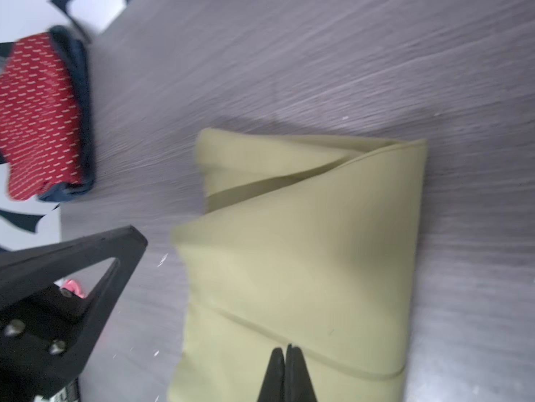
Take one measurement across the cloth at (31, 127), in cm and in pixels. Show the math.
Physical size ≈ 21.0 cm
Edges: (7, 60), (53, 185)
Size in pixels = √((53 - 7)² + (185 - 60)²) = 133 px
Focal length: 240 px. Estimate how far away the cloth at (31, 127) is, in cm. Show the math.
Depth = focal length · physical size / size in pixels = 240 · 21.0 / 133 = 37.9 cm
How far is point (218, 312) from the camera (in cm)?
20.3
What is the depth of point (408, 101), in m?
0.142
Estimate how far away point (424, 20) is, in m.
0.137
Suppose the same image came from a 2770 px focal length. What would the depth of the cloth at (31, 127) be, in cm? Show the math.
Depth = focal length · physical size / size in pixels = 2770 · 21.0 / 133 = 437.4 cm
